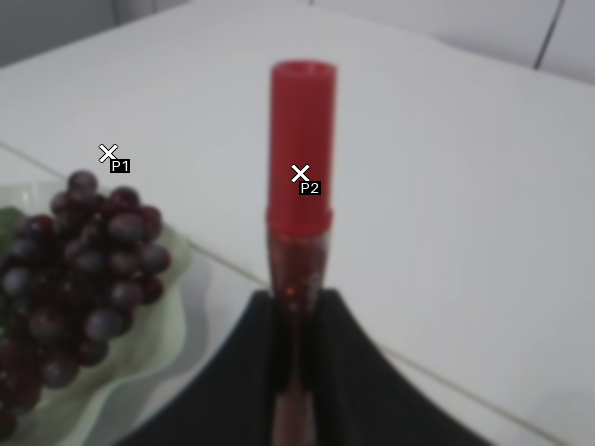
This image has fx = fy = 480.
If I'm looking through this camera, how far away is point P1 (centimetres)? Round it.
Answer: Roughly 49 centimeters.
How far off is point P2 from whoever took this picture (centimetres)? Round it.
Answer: Roughly 9 centimeters.
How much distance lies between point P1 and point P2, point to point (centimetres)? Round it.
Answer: Roughly 45 centimeters.
